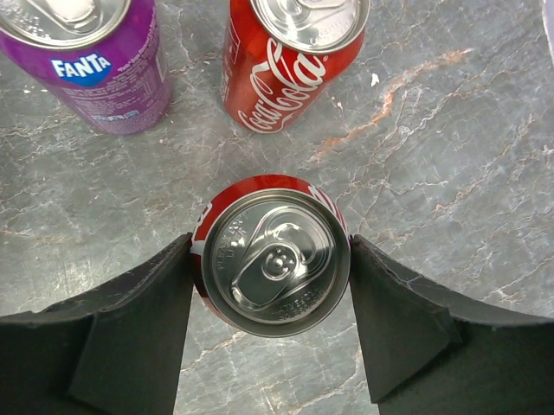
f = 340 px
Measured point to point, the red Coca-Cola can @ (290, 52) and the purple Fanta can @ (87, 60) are 8.0 centimeters apart.
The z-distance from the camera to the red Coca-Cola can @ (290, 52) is 14.1 centimeters.
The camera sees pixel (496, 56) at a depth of 29.6 centimeters.
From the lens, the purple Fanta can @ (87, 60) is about 12.8 centimeters away.
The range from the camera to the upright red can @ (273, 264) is 12.0 centimeters.
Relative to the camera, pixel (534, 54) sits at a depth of 30.5 centimeters.
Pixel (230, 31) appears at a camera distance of 15.4 centimeters.
